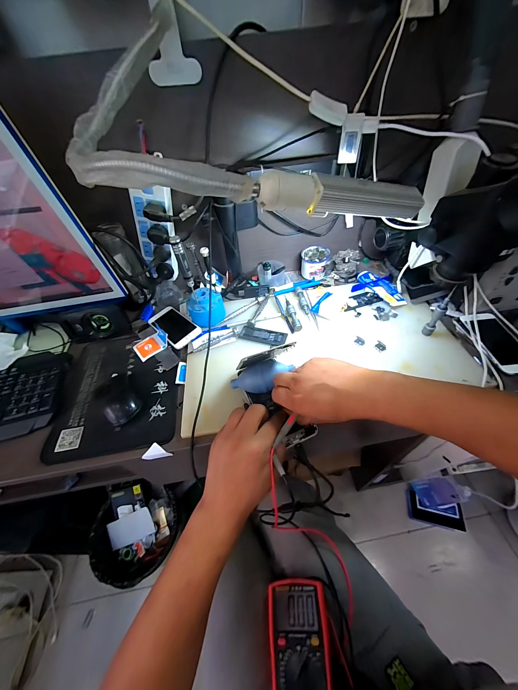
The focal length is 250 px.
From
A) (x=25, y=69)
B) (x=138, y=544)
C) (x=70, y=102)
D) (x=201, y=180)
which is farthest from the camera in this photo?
(x=138, y=544)

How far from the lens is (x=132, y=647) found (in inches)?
9.73

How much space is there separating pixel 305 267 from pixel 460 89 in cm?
34.9

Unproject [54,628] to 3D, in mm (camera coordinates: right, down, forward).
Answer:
(-653, 905, 789)

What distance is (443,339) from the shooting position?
46.0cm

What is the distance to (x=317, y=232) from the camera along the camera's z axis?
1.908 feet

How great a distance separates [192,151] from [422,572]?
132.6cm

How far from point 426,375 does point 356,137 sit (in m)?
0.411

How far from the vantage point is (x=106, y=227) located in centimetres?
46.5

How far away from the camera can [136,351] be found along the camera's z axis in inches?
19.98

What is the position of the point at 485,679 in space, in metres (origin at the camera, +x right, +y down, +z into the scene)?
(0.314, 0.463, 0.343)

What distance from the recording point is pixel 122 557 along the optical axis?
74.1 centimetres

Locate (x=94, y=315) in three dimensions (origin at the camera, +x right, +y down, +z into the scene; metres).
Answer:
(-0.344, -0.062, 0.517)

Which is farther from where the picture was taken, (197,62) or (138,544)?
(138,544)

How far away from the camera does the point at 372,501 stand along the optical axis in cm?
93.8

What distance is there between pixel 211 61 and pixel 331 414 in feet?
1.715

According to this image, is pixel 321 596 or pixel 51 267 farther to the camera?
pixel 51 267

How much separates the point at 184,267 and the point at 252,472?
33.1cm

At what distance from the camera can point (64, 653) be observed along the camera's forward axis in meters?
0.747

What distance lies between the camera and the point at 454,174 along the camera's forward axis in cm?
38.8

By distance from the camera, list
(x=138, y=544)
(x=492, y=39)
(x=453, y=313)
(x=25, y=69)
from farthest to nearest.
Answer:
(x=138, y=544), (x=453, y=313), (x=25, y=69), (x=492, y=39)

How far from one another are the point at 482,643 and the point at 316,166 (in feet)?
4.402

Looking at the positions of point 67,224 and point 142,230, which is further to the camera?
point 142,230
